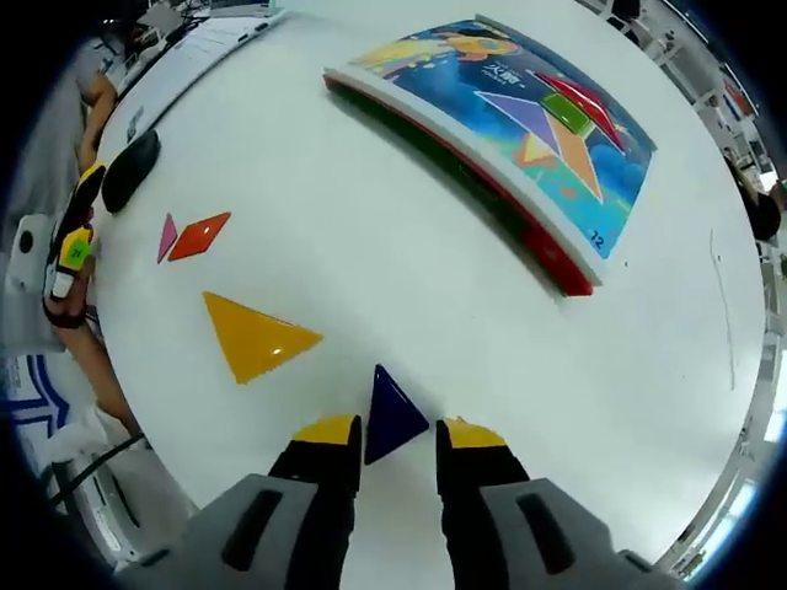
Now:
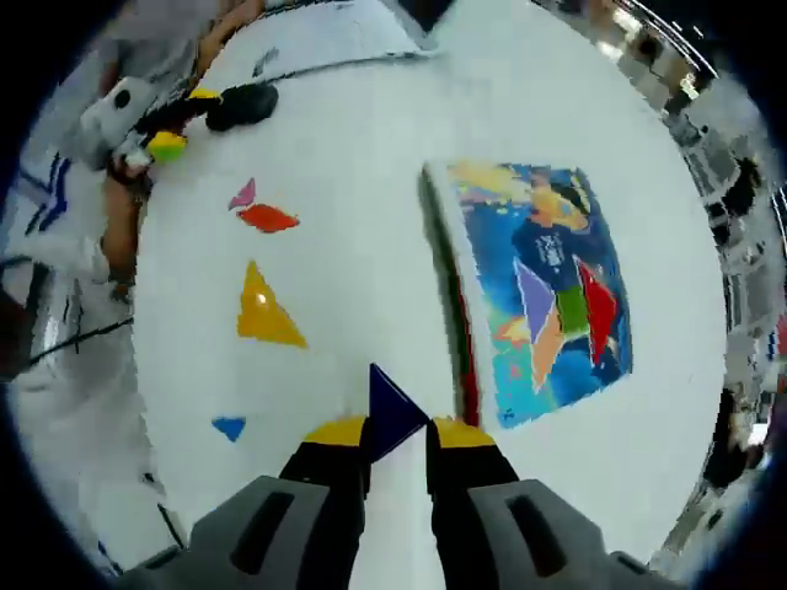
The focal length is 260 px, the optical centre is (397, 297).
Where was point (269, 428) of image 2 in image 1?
hidden
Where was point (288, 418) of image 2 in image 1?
hidden
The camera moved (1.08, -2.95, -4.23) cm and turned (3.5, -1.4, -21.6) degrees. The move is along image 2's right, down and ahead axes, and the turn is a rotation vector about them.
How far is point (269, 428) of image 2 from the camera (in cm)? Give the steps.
Match in image 1: hidden, so can't triangulate
Estimated depth ≈ 16.1 cm
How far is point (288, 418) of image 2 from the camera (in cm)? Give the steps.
Match in image 1: hidden, so can't triangulate
Estimated depth ≈ 16.2 cm
